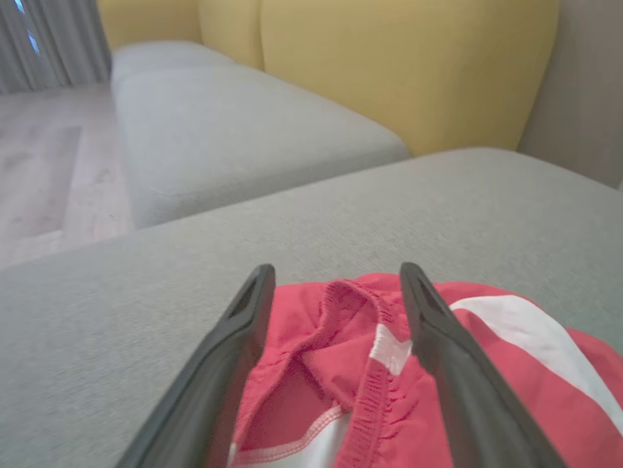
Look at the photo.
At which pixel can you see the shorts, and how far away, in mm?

(324,338), 194 mm

